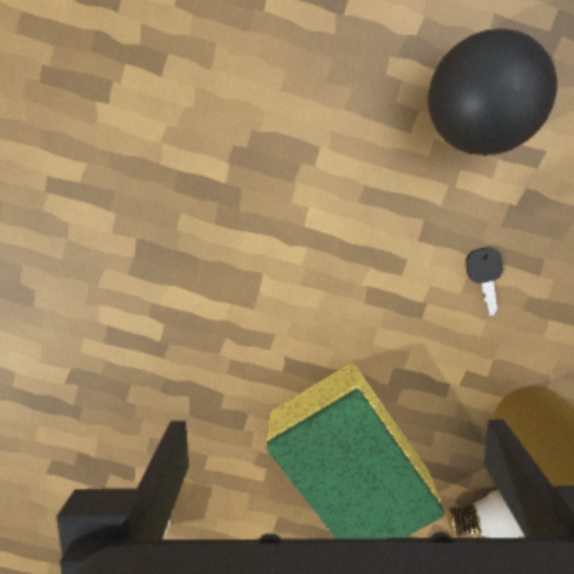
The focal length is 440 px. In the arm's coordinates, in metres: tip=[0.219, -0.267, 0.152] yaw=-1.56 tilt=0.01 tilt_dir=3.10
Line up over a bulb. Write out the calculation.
Bulb: pixel (484, 519)
Spot straight below the gripper: (321, 302)
Error right in the picture ≈ 0.100 m
Error up in the picture ≈ -0.132 m
Picture right, in the arm's axes = (cos(yaw), sin(yaw)) = (cos(-1.56), sin(-1.56)) = (0.011, -1.000)
Picture up, in the arm's axes = (-sin(yaw), cos(yaw)) = (1.000, 0.011)
Move = error right × picture right + error up × picture up = 0.100 × (0.011, -1.000) + (-0.132) × (1.000, 0.011) = (-0.131, -0.101) m
New position = tip + move = (0.219, -0.267) + (-0.131, -0.101) = (0.088, -0.368) m
Length of the move = √((-0.131)² + (-0.101)²) = 0.165 m
Lined up before the move (within 0.02 m)? 0.165 ≥ 0.02, so no
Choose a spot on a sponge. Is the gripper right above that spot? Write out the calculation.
Sponge: pixel (352, 460)
Spot straight below the gripper: (321, 302)
Error right in the picture ≈ 0.016 m
Error up in the picture ≈ -0.079 m
Picture right, in the arm's axes = (cos(yaw), sin(yaw)) = (cos(-1.56), sin(-1.56)) = (0.011, -1.000)
Picture up, in the arm's axes = (-sin(yaw), cos(yaw)) = (1.000, 0.011)
Move = error right × picture right + error up × picture up = 0.016 × (0.011, -1.000) + (-0.079) × (1.000, 0.011) = (-0.079, -0.017) m
New position = tip + move = (0.219, -0.267) + (-0.079, -0.017) = (0.140, -0.284) m
Length of the move = √((-0.079)² + (-0.017)²) = 0.081 m
Lined up (within 0.02 m)? 0.081 ≥ 0.02, so no
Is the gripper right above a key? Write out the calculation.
Key: pixel (486, 273)
Spot straight below the gripper: (321, 302)
Error right in the picture ≈ 0.095 m
Error up in the picture ≈ 0.019 m
Picture right, in the arm's axes = (cos(yaw), sin(yaw)) = (cos(-1.56), sin(-1.56)) = (0.011, -1.000)
Picture up, in the arm's axes = (-sin(yaw), cos(yaw)) = (1.000, 0.011)
Move = error right × picture right + error up × picture up = 0.095 × (0.011, -1.000) + 0.019 × (1.000, 0.011) = (0.020, -0.095) m
New position = tip + move = (0.219, -0.267) + (0.020, -0.095) = (0.239, -0.362) m
Length of the move = √(0.020² + (-0.095)²) = 0.097 m
Lined up (within 0.02 m)? 0.097 ≥ 0.02, so no
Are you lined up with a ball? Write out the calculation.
Ball: pixel (493, 92)
Spot straight below the gripper: (321, 302)
Error right in the picture ≈ 0.069 m
Error up in the picture ≈ 0.112 m
Picture right, in the arm's axes = (cos(yaw), sin(yaw)) = (cos(-1.56), sin(-1.56)) = (0.011, -1.000)
Picture up, in the arm's axes = (-sin(yaw), cos(yaw)) = (1.000, 0.011)
Move = error right × picture right + error up × picture up = 0.069 × (0.011, -1.000) + 0.112 × (1.000, 0.011) = (0.113, -0.068) m
New position = tip + move = (0.219, -0.267) + (0.113, -0.068) = (0.332, -0.335) m
Length of the move = √(0.113² + (-0.068)²) = 0.132 m
Lined up (within 0.02 m)? 0.132 ≥ 0.02, so no
